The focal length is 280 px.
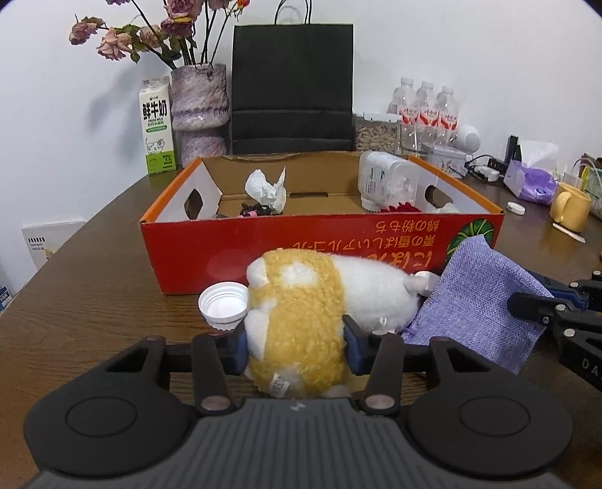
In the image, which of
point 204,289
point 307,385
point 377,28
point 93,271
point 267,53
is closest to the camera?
point 307,385

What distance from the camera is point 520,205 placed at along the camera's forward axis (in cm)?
42.8

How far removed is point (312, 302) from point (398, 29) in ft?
2.431

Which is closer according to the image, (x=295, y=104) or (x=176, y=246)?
(x=176, y=246)

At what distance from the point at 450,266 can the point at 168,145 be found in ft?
2.043

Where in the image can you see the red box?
[263,248]

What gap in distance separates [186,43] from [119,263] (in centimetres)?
47.4

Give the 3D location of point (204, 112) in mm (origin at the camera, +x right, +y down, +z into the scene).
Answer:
(-200, -293, 516)

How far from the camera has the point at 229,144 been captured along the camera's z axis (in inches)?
24.33

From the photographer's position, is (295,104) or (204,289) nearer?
(204,289)

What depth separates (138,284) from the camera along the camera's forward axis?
0.242 m

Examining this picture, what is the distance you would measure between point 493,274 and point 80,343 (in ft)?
1.084

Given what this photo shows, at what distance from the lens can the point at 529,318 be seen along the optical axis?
5.26 inches

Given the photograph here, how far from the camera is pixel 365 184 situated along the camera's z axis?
1.207 ft

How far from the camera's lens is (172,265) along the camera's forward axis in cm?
20.9

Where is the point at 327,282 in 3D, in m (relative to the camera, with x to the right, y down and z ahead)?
(0.016, 0.017, 0.159)

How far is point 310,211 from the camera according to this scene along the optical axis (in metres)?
0.381

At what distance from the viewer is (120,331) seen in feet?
0.625
